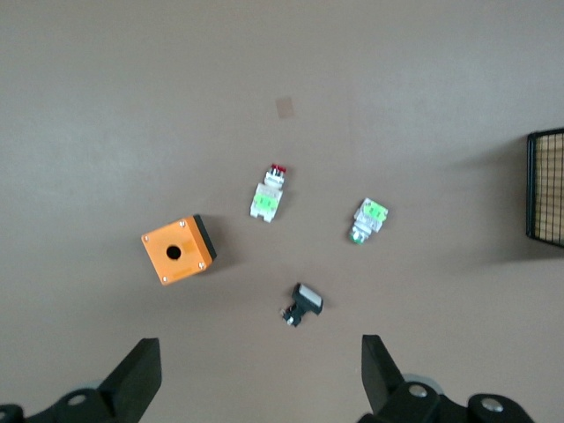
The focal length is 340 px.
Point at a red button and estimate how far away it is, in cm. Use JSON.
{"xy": [269, 196], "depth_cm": 49.6}
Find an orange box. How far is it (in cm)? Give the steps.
Pixel: (178, 251)
Edge pixels: (152, 261), (208, 238)
Size in the image = sqrt((208 - 152)^2 + (261 - 238)^2) = 61 px
Real size: about 8.6 cm
Distance from the camera = focal length * real size / size in the image = 340 * 8.6 / 61 = 47.9 cm
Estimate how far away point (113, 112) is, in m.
0.517
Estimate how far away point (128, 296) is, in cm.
55.8
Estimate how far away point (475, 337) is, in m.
0.541
